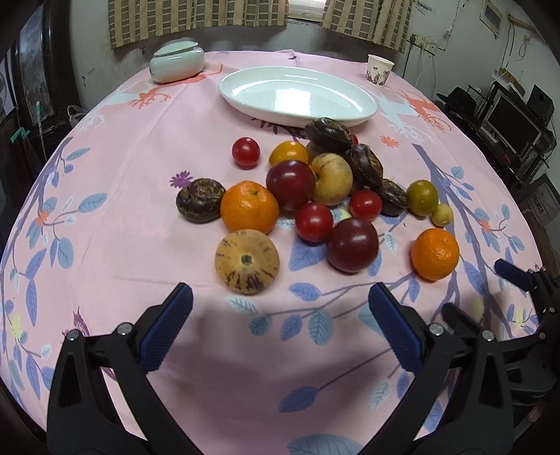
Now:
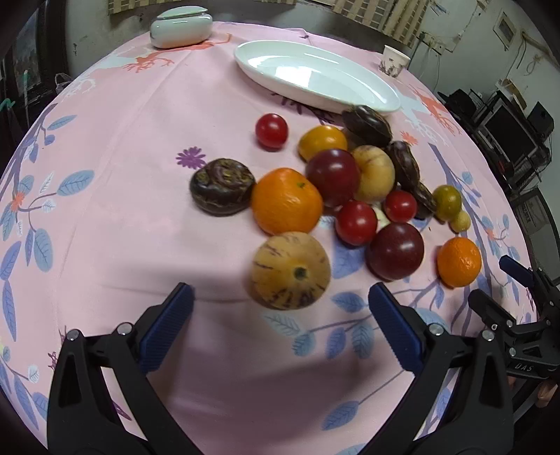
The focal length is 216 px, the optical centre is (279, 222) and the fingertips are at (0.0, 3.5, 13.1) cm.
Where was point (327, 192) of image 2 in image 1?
[281, 197]
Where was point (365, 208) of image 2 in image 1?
[320, 208]
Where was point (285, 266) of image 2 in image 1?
[234, 253]
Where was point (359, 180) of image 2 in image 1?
[315, 184]
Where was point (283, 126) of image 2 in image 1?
[254, 147]
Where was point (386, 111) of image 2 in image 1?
[359, 119]
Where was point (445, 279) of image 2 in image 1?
[420, 272]
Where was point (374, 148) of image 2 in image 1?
[329, 155]
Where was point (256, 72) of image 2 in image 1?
[236, 102]
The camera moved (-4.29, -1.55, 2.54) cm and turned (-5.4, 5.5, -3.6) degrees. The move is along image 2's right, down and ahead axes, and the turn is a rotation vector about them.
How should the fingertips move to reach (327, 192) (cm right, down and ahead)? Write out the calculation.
Match in image 1: (281, 197)
Lens distortion: small
Corrected for the turn = (281, 197) rotated by (5.4, -5.5, 3.6) degrees = (262, 175)
Parallax in x = 262 - 327 = -65 px
Pixels from centre = 262 - 279 = -17 px
Depth = (focal length * move right - pixels from centre * move ahead) / parallax = (216 * (-4.29) - (-17) * 2.54) / (-65) = (-926.64 - (-43.18)) / (-65) = -883.46 / (-65) = 13.6 cm
Right of the camera = (x - centre x) * depth / focal length = (327 - 279) * 13.6 / 216 = 3.0 cm
Down from the camera = (y - centre y) * depth / focal length = (192 - 222) * 13.6 / 216 = -1.9 cm
From the fingertips = (right, down, depth) - fingertips = (3.0, -1.9, 13.6) - (0.0, 3.5, 13.1) = (3.0, -5.4, 0.5) cm
If I closed now, would that point be between the fingertips? no
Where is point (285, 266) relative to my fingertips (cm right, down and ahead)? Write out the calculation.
Match in image 1: (234, 253)
Lens distortion: small
Corrected for the turn = (234, 253) rotated by (5.4, -5.5, 3.6) degrees = (211, 229)
Parallax in x = 211 - 285 = -74 px
Pixels from centre = 211 - 279 = -68 px
Depth = (focal length * move right - pixels from centre * move ahead) / parallax = (216 * (-4.29) - (-68) * 2.54) / (-74) = (-926.64 - (-172.72)) / (-74) = -753.92 / (-74) = 10.2 cm
Right of the camera = (x - centre x) * depth / focal length = (285 - 279) * 10.2 / 216 = 0.3 cm
Down from the camera = (y - centre y) * depth / focal length = (266 - 222) * 10.2 / 216 = 2.1 cm
From the fingertips = (right, down, depth) - fingertips = (0.3, 2.1, 10.2) - (0.0, 3.5, 13.1) = (0.3, -1.4, -2.9) cm
If I closed now, would that point be between the fingertips? no
